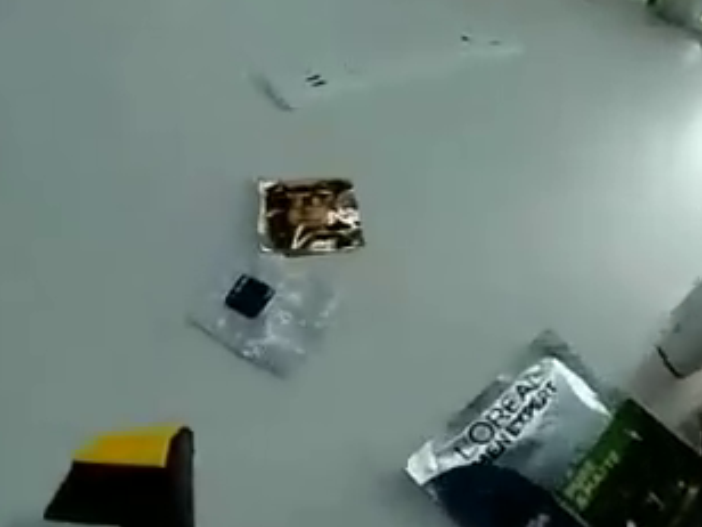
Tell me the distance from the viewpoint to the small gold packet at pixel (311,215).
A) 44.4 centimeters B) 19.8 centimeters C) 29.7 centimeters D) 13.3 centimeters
C
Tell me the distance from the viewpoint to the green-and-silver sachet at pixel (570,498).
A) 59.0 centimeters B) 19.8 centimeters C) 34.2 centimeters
B
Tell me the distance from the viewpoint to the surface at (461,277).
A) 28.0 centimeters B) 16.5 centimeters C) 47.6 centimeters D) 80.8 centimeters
A
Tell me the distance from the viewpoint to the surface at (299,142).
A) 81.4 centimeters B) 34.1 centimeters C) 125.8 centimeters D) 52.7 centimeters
B
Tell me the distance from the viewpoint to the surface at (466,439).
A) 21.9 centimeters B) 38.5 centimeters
A
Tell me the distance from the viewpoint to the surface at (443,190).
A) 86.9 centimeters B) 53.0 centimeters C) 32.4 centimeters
C
